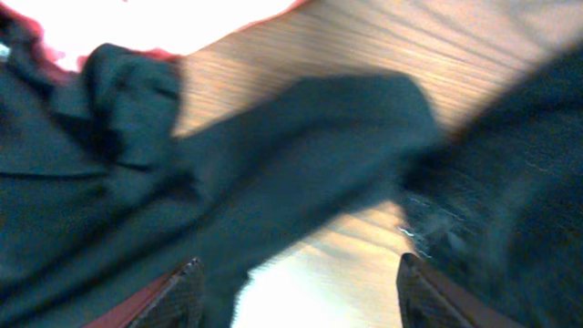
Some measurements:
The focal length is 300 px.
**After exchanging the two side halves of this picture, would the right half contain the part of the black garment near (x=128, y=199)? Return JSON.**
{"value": "yes"}

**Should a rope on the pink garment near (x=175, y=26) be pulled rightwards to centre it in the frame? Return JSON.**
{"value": "yes"}

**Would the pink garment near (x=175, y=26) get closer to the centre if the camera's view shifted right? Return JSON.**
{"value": "no"}

